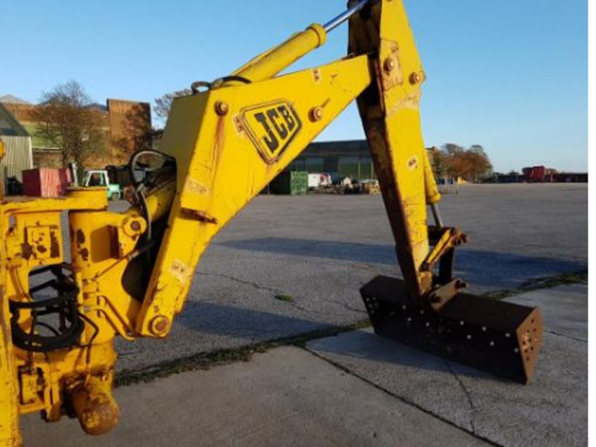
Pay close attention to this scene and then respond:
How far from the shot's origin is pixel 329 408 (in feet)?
10.7

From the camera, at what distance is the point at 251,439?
289 cm

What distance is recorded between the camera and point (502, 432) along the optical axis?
116 inches

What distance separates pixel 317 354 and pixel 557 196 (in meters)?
31.8

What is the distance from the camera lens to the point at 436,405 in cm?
330

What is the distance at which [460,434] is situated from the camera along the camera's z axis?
2.93m

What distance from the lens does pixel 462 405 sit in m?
3.29

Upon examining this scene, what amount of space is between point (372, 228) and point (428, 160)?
1015 cm

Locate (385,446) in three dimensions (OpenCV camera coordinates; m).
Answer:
(0.51, 1.29, 2.81)

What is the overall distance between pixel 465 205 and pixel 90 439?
74.9 ft

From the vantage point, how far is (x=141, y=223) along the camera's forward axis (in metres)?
2.50

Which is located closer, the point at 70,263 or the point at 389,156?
the point at 70,263

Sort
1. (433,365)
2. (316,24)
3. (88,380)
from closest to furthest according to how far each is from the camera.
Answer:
(88,380) < (316,24) < (433,365)

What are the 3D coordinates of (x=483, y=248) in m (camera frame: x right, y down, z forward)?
(3.81, 0.51, 9.99)

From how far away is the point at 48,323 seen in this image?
5.14 metres

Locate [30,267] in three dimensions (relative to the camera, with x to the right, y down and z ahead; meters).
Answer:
(-1.28, 0.21, 2.29)

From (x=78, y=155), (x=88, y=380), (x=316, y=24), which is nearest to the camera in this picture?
(x=88, y=380)

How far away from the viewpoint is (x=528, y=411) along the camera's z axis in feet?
10.5

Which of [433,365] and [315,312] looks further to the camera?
[315,312]

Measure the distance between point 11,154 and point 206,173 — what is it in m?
38.4

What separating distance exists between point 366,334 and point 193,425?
2.11 m

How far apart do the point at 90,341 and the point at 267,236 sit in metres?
9.71

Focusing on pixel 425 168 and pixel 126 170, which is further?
pixel 425 168
